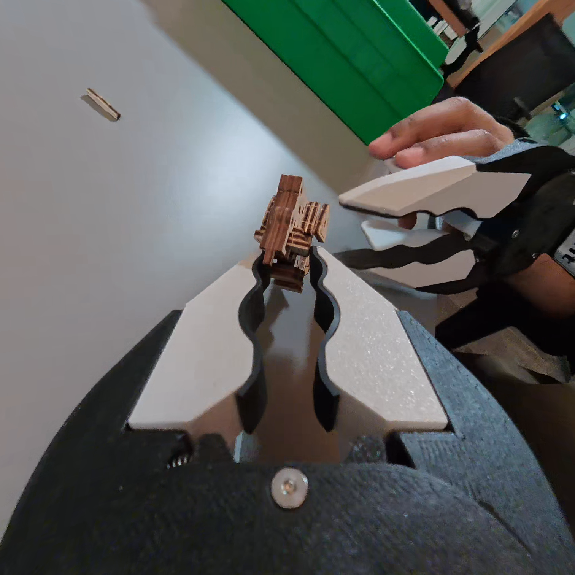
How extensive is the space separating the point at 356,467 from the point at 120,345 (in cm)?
12.1

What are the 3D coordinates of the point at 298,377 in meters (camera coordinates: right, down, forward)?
(0.007, 0.052, 0.181)

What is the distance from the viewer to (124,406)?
0.068 m

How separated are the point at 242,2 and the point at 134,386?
414mm

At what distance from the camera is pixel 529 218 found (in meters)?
0.170

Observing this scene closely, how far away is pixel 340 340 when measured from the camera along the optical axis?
8.4cm

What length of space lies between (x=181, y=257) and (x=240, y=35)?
29.1 centimetres

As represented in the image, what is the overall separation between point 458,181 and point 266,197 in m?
0.137

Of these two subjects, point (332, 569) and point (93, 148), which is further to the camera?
point (93, 148)

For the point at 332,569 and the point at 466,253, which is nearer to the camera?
the point at 332,569

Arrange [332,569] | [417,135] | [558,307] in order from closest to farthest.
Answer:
[332,569], [417,135], [558,307]

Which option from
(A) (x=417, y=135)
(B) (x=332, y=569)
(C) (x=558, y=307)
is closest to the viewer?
(B) (x=332, y=569)

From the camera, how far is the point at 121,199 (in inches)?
6.63

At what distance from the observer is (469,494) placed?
0.174ft

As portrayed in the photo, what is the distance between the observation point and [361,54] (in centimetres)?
31.0

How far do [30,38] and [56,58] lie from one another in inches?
0.60

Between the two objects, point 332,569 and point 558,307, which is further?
point 558,307

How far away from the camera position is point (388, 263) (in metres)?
0.163

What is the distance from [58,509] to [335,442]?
0.487 feet

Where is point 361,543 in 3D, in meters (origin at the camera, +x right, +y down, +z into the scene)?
(0.011, 0.037, 0.045)

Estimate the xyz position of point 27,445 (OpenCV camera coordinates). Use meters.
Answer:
(-0.090, 0.054, 0.110)

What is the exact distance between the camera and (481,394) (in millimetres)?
70

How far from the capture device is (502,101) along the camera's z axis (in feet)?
5.839
